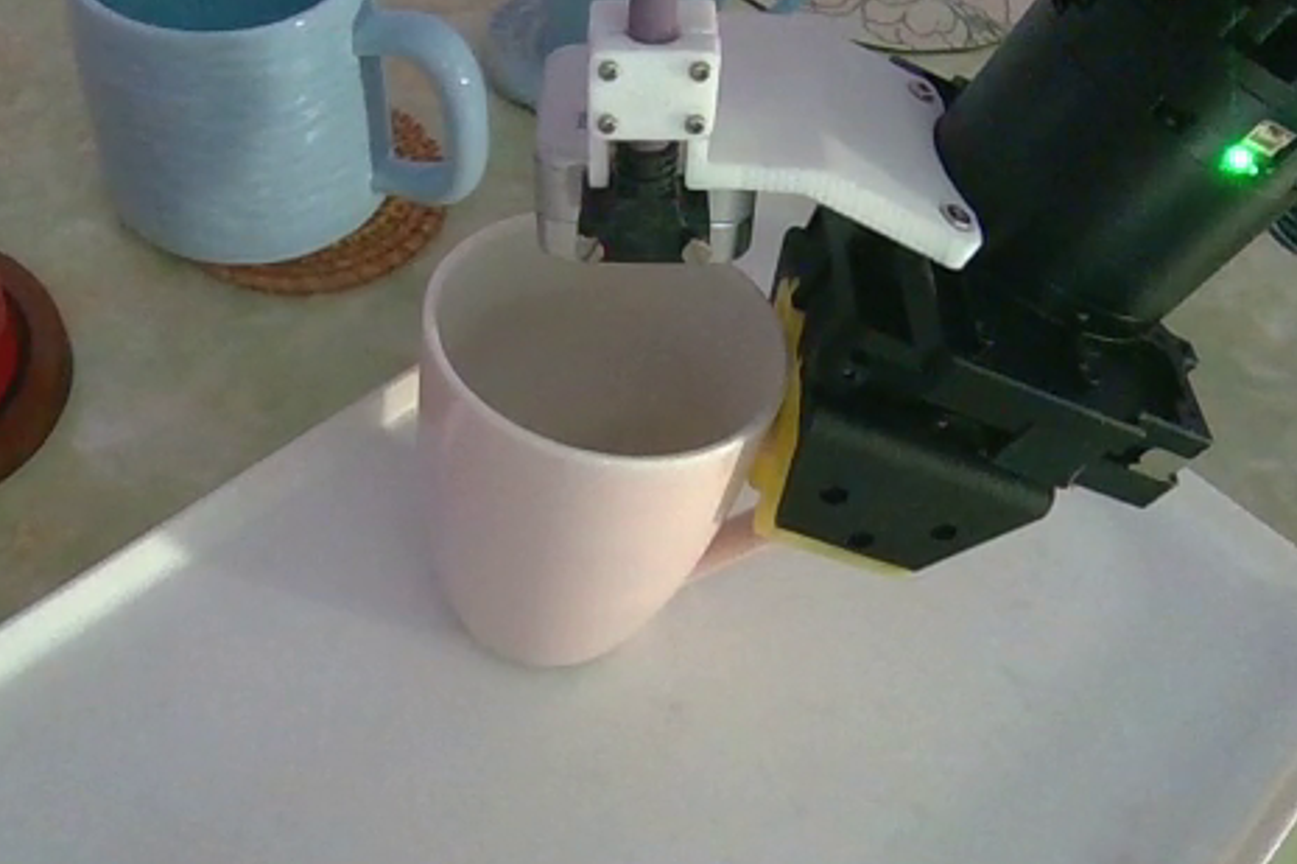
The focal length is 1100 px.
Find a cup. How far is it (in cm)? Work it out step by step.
Location: (574, 482)
Opposite edges: (421, 414), (735, 492)
Size in pixels = √((735 - 421)² + (492 - 414)²) = 324 px
Actual size ≈ 7.0 cm
Depth = focal length · actual size / size in pixels = 1100 · 7.0 / 324 = 23.8 cm
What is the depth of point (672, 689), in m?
0.312
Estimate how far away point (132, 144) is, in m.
0.340
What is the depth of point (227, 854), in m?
0.277
